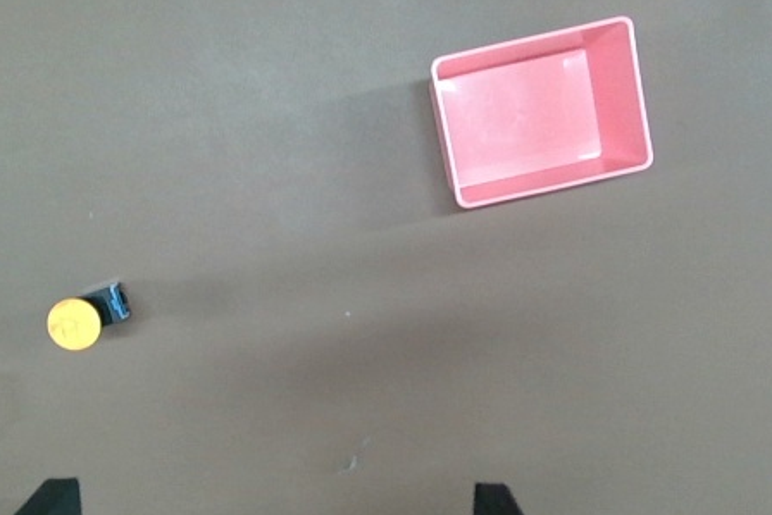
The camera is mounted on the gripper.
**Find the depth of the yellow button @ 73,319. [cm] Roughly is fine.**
Roughly 49 cm.

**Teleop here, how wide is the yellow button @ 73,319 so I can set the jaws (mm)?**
Maybe 40 mm.

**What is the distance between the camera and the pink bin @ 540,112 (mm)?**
It's roughly 540 mm from the lens.

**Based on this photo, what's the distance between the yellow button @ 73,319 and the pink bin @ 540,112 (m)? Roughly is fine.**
It's about 0.40 m.

